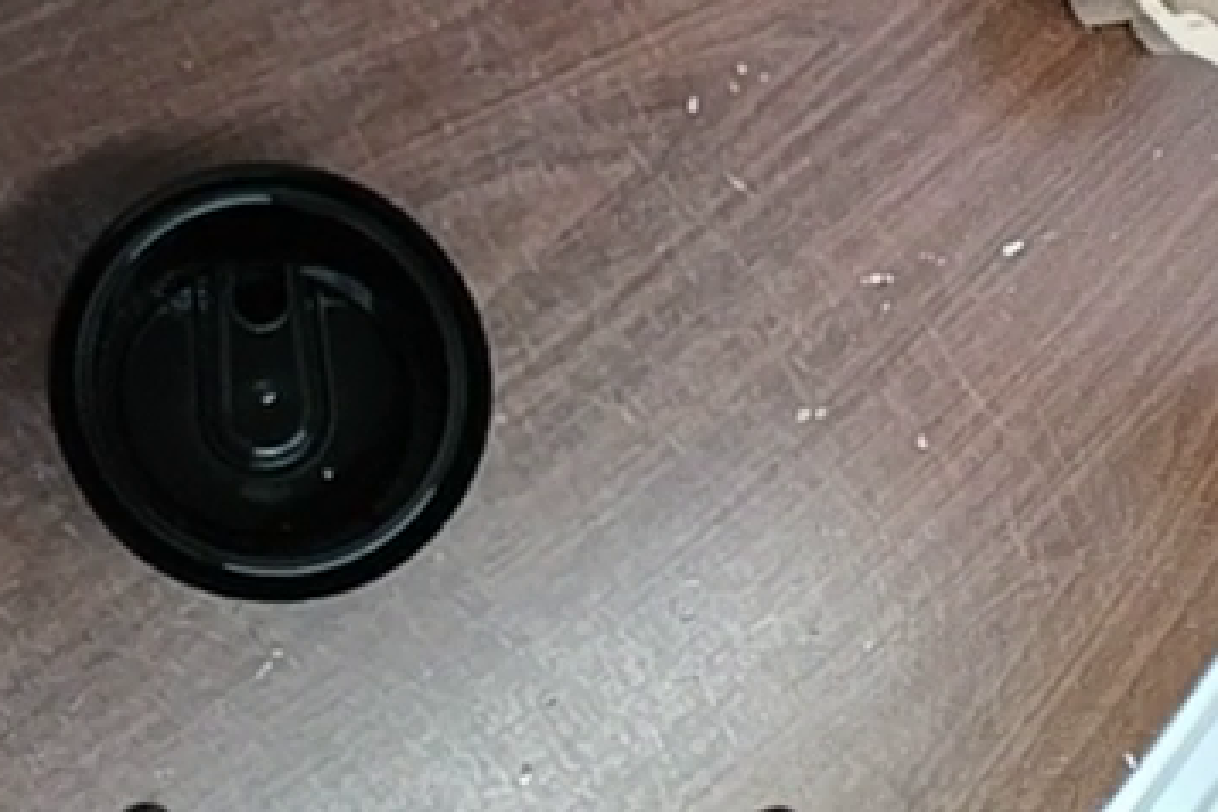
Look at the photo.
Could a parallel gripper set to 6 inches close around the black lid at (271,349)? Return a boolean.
true
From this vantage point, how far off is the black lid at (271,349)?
24.2 centimeters
